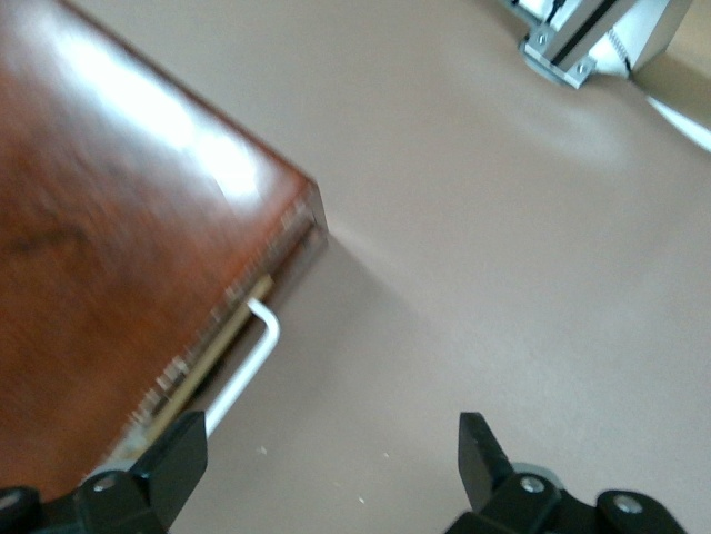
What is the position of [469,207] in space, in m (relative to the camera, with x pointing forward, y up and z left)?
(0.491, 0.073, -0.126)

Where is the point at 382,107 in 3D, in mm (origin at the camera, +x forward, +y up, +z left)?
(496, 190, -27)

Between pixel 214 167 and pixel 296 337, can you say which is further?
pixel 296 337

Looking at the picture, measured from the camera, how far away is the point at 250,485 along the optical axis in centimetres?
46.0

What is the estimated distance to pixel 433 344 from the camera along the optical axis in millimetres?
478

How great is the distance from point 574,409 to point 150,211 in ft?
1.537

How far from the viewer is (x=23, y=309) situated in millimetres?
262

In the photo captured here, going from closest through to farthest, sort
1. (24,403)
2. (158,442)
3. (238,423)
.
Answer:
(158,442)
(24,403)
(238,423)

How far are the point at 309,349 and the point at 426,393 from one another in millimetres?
137

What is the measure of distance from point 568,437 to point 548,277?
179mm

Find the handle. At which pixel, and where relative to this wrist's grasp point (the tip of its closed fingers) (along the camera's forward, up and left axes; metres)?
[249, 368], offset (0.151, -0.009, 0.070)

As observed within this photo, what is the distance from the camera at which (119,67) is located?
0.903 ft

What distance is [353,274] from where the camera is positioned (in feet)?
1.578

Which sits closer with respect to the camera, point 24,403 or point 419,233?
point 24,403

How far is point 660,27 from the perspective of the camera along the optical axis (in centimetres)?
47.9

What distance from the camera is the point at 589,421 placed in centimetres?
47.8

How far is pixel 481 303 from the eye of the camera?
19.05 inches

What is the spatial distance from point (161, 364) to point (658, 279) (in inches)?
20.55
